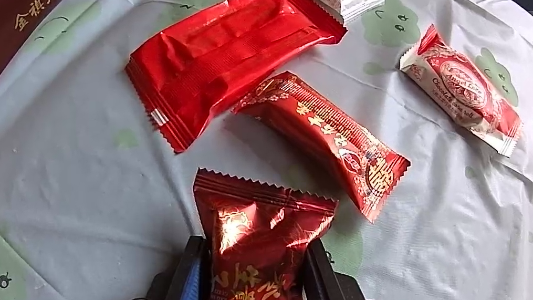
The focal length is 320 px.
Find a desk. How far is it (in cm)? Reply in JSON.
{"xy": [56, 195], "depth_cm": 12.7}
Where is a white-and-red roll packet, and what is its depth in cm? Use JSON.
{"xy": [463, 93], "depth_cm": 15.7}
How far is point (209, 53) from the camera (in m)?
0.150
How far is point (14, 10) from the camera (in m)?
0.149
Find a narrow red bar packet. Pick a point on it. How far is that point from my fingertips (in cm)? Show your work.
Where the fingertips would meet: pixel (256, 251), depth ~ 12.9 cm
Narrow red bar packet: pixel (330, 143), depth ~ 13.1 cm
Forward = object depth - fingertip depth = 13.1 - 12.9 = 0.2 cm
Right of the fingertips ~ 3.0 cm
Down from the fingertips ~ -4.5 cm
Distance = sqrt(forward**2 + right**2 + down**2) = sqrt(0.2**2 + 3.0**2 + (-4.5)**2) = 5.4 cm
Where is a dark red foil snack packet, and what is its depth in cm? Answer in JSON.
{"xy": [256, 269], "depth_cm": 10.0}
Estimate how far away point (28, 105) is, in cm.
15.2
